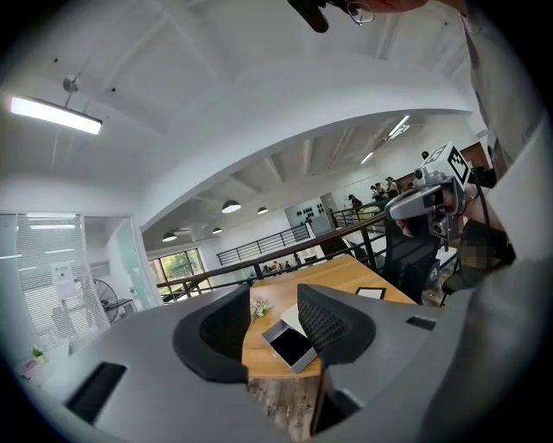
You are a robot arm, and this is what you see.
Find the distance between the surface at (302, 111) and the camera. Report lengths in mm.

1218 mm.

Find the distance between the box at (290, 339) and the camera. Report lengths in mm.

421 mm.

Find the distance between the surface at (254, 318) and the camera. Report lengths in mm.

648 mm.

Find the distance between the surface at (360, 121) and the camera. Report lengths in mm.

1193 mm.

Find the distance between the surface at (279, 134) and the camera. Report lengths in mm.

1279 mm.

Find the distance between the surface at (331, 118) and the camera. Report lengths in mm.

1163 mm.

